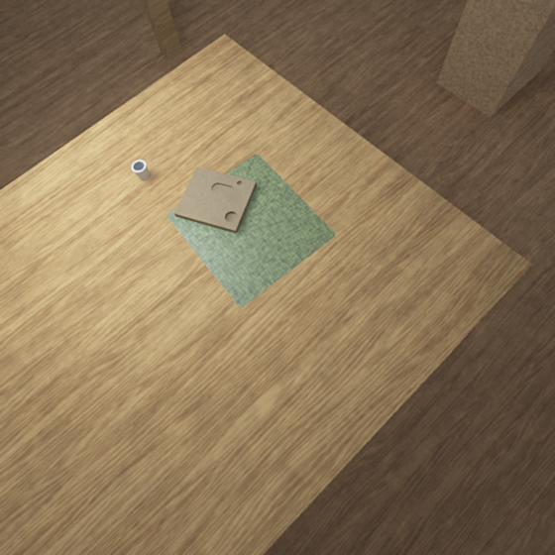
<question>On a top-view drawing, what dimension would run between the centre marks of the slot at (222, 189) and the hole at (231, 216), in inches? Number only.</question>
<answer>3.3</answer>
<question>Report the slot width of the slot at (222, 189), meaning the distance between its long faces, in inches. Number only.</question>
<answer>1.2</answer>
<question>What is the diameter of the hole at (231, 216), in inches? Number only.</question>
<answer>1.2</answer>
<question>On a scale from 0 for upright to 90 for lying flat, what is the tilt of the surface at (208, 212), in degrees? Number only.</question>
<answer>90</answer>
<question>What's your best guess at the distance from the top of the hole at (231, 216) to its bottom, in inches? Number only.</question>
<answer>0.4</answer>
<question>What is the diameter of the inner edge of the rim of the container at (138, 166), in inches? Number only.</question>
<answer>1.2</answer>
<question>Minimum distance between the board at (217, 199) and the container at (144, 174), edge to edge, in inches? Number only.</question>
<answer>4.5</answer>
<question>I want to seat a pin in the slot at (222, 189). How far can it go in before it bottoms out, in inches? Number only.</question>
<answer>0.2</answer>
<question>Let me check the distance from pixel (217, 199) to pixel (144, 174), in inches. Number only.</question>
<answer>8.3</answer>
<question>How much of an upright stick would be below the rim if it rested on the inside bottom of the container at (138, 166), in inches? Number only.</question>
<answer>1.6</answer>
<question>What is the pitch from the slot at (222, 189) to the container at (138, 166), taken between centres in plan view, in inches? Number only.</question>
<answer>8.9</answer>
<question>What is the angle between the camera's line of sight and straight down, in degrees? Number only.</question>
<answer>22</answer>
